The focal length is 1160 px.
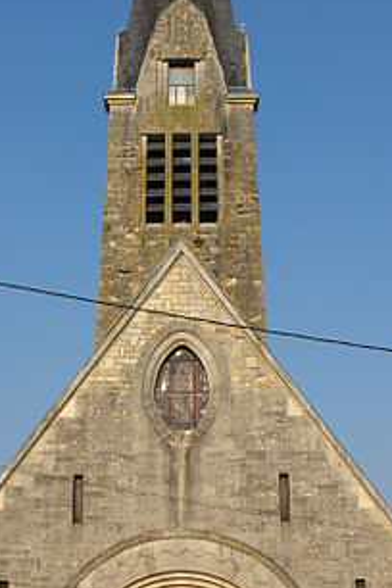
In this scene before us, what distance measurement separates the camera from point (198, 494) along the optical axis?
20.7m

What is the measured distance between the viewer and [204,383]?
70.9 ft

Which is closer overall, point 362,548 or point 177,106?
point 362,548

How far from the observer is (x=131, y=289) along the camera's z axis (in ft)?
89.3

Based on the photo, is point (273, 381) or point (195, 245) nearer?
point (273, 381)

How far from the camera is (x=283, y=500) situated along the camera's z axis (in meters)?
20.5

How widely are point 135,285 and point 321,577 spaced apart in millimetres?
9429

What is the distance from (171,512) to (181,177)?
10204 mm

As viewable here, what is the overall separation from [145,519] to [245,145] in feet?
37.3

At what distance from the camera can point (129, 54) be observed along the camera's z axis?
3040cm

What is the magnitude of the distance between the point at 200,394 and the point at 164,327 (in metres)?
1.44

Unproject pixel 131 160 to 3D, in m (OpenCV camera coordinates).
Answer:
(-1.59, -3.29, 28.47)

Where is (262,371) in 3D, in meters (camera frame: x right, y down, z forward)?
(1.21, 1.42, 21.33)

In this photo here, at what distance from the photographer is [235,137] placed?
28.8 metres

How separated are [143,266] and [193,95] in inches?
195

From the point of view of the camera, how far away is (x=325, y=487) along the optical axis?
20487mm

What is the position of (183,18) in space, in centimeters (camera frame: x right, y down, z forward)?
(-33, -721, 2999)

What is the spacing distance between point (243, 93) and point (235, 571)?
43.9 ft

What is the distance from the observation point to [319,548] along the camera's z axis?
20.2 meters

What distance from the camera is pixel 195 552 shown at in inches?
798

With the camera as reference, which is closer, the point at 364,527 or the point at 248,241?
the point at 364,527
